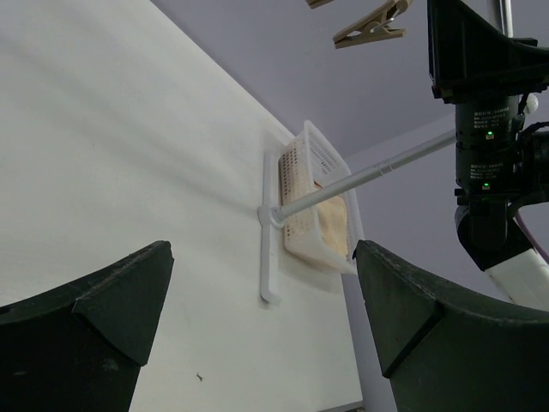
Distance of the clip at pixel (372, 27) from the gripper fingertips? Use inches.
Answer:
approx. 10.7 in
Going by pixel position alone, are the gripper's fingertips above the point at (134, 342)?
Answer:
yes
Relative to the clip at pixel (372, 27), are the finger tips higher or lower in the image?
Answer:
lower
